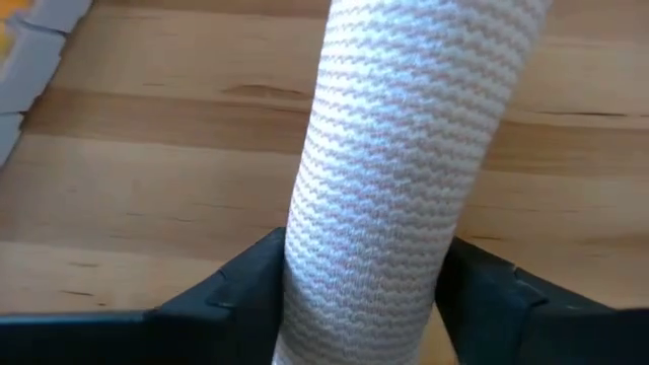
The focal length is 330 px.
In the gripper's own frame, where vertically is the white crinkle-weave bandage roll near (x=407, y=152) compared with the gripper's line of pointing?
1.4 inches up
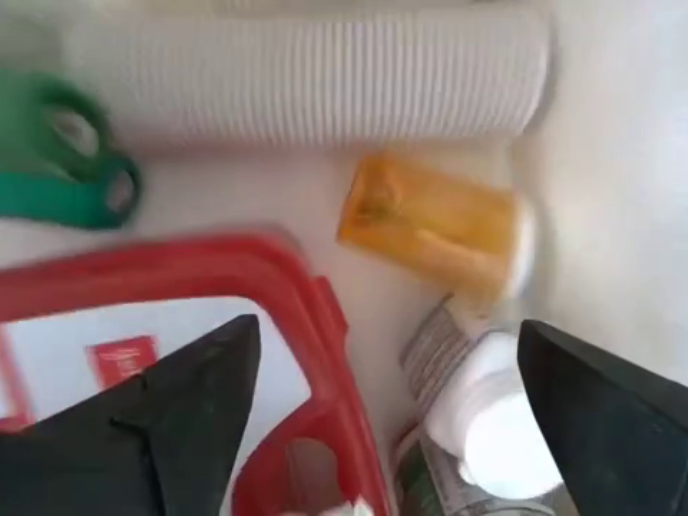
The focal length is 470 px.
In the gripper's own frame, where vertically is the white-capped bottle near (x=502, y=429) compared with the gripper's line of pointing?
1.6 inches down
